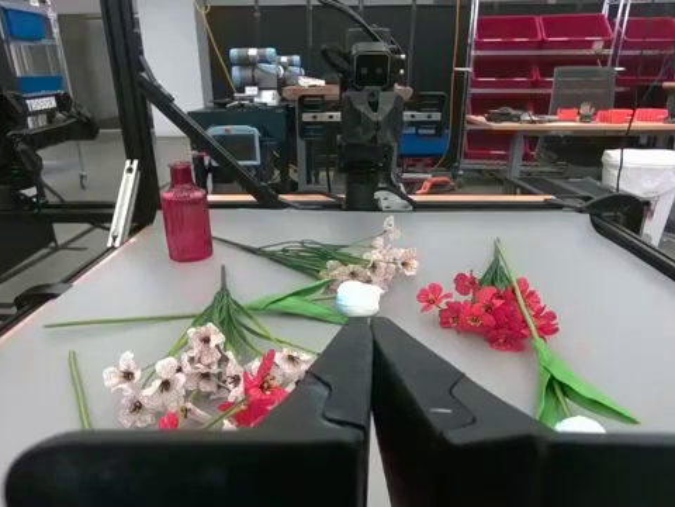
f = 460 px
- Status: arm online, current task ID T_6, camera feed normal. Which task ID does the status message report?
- Task ID T_6
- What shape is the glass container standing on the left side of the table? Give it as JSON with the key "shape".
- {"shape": "bottle-shaped, with a cylindrical body and a narrow neck"}
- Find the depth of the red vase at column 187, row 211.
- 22.9 inches
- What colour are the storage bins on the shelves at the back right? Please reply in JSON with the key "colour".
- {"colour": "red"}
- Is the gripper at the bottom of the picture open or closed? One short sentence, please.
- The gripper looks closed, with its fingertips together.
